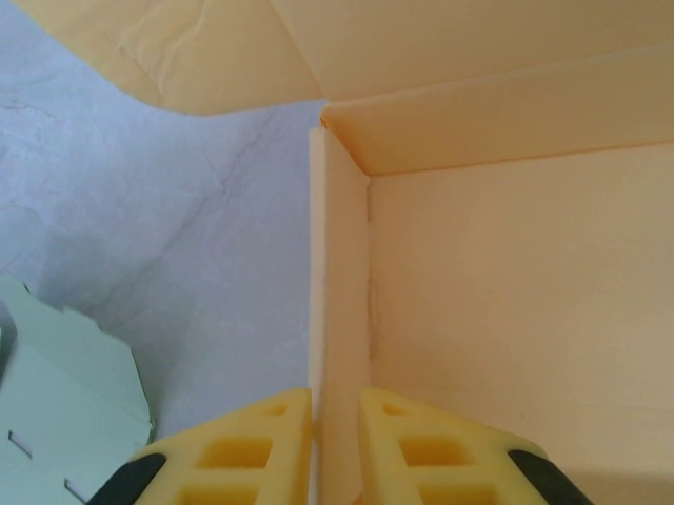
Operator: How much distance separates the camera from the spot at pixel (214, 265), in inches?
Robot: 6.6 in
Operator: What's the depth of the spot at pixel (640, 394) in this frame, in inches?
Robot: 4.2 in
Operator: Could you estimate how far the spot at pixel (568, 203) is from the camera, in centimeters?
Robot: 11.9 cm
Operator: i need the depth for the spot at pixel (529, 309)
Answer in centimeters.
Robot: 11.9 cm
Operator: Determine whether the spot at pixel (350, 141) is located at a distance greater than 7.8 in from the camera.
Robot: No
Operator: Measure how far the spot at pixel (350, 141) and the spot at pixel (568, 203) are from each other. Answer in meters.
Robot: 0.066 m
